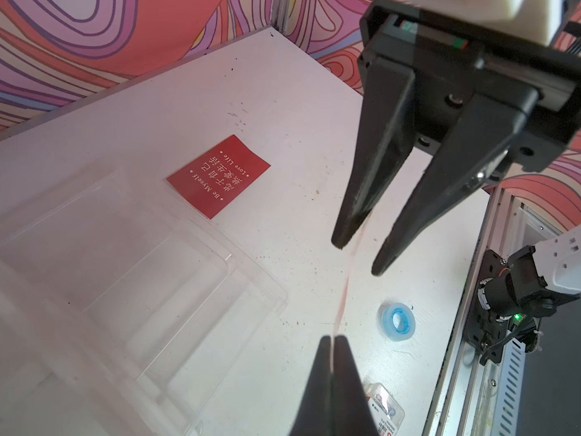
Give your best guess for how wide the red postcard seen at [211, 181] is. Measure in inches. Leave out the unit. 3.7
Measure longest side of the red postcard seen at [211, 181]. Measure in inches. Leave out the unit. 5.5
